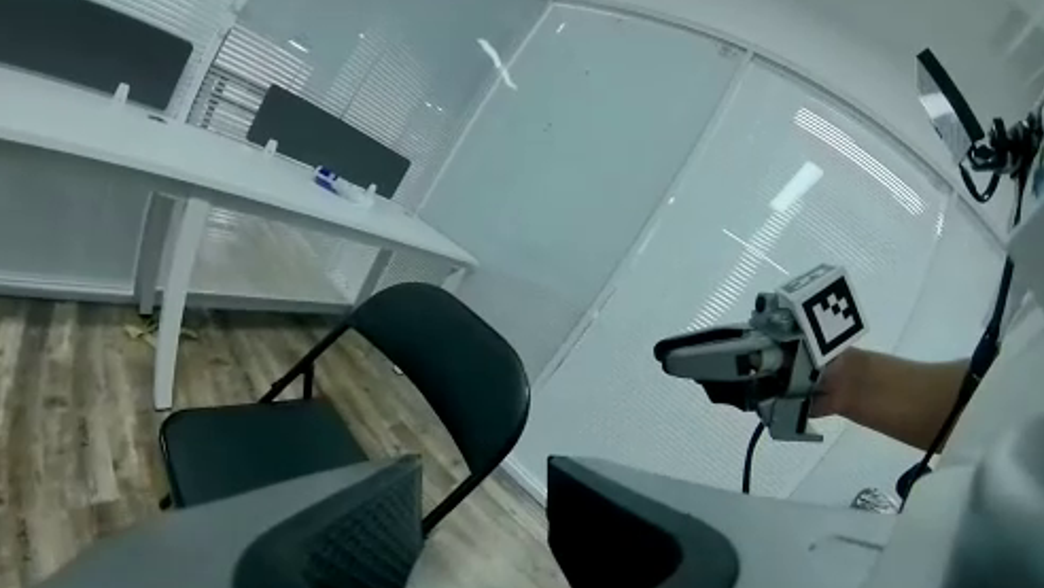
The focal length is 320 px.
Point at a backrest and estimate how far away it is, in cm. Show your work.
Location: (457, 361)
Edges: (421, 390), (493, 331)
Size in the image = √((493 − 421)² + (390 − 331)²) = 93 px
True size ≈ 17.6 cm
Distance = focal length × true size ÷ size in the image = 320 × 17.6 ÷ 93 = 60.6 cm
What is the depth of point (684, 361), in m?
0.277
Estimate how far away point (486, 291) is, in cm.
158.6
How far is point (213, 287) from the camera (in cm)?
123.1
